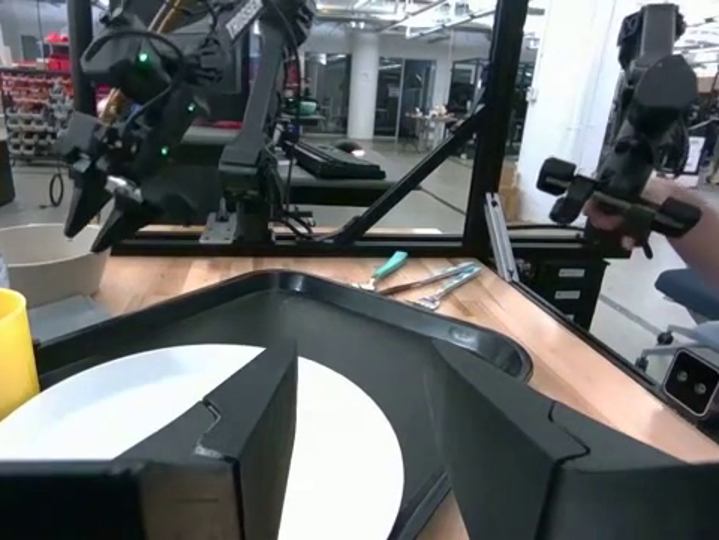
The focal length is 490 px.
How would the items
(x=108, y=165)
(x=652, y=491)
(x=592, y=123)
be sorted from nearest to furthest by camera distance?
1. (x=652, y=491)
2. (x=108, y=165)
3. (x=592, y=123)

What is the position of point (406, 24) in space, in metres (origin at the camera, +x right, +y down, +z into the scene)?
(0.425, -2.260, 4.525)

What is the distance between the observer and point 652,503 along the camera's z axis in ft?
0.152

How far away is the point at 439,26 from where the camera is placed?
14.886ft

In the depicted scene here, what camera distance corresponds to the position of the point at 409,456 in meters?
0.348

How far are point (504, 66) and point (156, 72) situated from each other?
0.486 metres

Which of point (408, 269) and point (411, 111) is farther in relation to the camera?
point (411, 111)

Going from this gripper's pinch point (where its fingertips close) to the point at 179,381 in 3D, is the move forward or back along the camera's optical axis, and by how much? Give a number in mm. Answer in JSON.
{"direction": "forward", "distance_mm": 262}

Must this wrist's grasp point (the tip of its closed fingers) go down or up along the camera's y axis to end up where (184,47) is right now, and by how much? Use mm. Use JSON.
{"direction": "up", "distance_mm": 258}

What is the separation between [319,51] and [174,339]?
4.536 meters

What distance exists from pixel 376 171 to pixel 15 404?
866mm

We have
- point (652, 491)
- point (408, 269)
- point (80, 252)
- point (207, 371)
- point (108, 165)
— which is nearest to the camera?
point (652, 491)

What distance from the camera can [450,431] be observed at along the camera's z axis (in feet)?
0.302

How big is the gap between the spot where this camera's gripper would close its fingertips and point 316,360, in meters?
0.366

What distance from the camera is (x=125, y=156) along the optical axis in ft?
1.604

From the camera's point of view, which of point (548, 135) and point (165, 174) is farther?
point (548, 135)

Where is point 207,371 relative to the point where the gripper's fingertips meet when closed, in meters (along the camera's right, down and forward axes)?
(-0.126, 0.063, 0.278)

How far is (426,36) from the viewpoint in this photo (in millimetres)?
4579

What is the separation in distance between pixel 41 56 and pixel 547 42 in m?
4.451

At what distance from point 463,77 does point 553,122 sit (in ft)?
4.040

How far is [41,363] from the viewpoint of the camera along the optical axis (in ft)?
1.288

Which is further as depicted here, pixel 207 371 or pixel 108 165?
pixel 108 165

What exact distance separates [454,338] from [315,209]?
0.597 meters

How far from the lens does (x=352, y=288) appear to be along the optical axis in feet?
1.926

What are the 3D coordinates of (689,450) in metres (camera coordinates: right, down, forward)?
(0.251, 0.138, 0.389)

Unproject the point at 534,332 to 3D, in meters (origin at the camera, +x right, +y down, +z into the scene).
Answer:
(0.197, 0.071, 0.570)

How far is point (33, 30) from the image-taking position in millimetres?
4275
